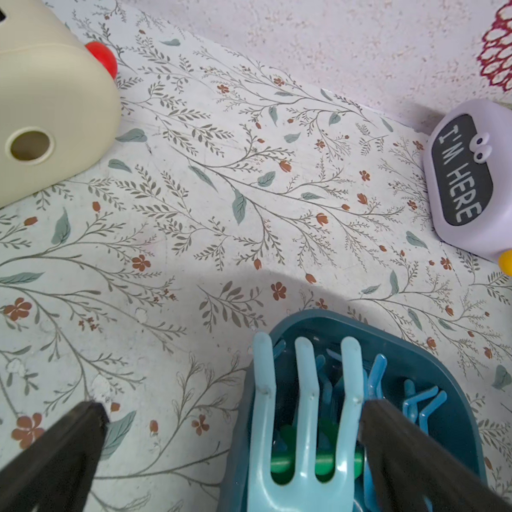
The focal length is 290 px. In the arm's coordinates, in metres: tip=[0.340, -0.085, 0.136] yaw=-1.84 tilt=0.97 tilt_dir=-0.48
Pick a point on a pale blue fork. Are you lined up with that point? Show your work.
Pale blue fork: pixel (303, 399)
Where the gripper would land, going straight down: (189, 413)
Gap right in the image ≈ 0.051 m
Gap up in the image ≈ 0.007 m
Image right, in the arm's axes = (cos(yaw), sin(yaw)) = (cos(-1.84), sin(-1.84)) = (-0.266, -0.964)
Image up, in the arm's axes = (-sin(yaw), cos(yaw)) = (0.964, -0.266)
Move = gap right × image right + gap up × image up = 0.051 × (-0.266, -0.964) + 0.007 × (0.964, -0.266) = (-0.007, -0.051) m
New position = tip + move = (0.340, -0.085) + (-0.007, -0.051) = (0.333, -0.136) m
Distance to move = √((-0.007)² + (-0.051)²) = 0.051 m
Lined up (within 0.02 m)? 0.051 ≥ 0.02, so no
